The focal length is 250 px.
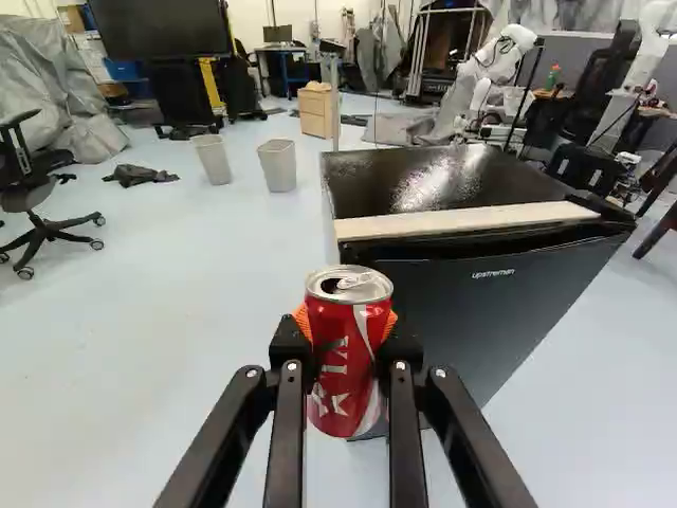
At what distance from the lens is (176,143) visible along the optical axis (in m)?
3.52

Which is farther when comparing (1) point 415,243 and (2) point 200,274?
(2) point 200,274

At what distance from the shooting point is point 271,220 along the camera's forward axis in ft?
6.37

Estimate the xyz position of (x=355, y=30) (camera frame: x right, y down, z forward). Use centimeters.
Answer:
(18.6, -627.7, 669.4)

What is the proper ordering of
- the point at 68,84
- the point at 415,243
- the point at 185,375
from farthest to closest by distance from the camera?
the point at 68,84 → the point at 185,375 → the point at 415,243

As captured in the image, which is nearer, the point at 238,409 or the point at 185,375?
the point at 238,409

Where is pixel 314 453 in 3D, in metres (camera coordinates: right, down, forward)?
(-0.112, 0.619, 0.822)

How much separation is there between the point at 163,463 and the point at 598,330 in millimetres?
1848

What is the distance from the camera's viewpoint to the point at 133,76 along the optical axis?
3.87 meters

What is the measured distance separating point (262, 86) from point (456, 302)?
25.319 ft

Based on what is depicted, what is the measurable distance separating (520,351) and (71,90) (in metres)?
4.60

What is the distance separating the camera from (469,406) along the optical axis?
0.11 meters

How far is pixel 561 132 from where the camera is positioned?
2.24m

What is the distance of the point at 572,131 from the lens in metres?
2.10

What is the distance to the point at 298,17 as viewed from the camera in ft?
19.13

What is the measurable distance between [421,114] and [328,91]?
6.904 ft

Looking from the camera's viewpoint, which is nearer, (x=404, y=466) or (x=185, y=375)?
(x=404, y=466)

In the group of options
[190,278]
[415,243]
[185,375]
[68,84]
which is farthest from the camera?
[68,84]

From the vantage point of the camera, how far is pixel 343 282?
177 millimetres

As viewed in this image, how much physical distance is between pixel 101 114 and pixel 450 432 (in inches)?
184.73

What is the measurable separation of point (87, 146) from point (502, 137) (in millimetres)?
4397

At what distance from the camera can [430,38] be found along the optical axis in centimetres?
422.8

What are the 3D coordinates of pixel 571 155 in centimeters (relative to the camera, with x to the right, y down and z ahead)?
(120.5, -59.0, 134.6)
